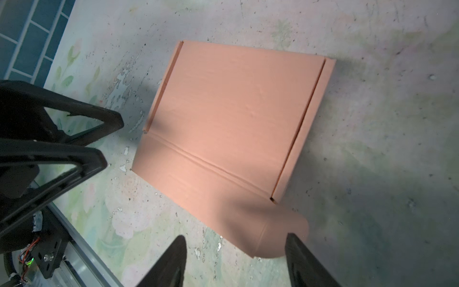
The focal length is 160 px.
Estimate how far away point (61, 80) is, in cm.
38.4
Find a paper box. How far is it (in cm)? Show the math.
Position in the image: (236, 102)
Opposite edges: (215, 231), (244, 47)
Span in the image = sqrt((244 - 215)**2 + (231 - 47)**2) = 186 px
Real span ~ 14.5 cm
Distance from the camera = focal length * real span / span in the image = 160 * 14.5 / 186 = 12.5 cm
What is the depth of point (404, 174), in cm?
11.8
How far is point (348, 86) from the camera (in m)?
0.142
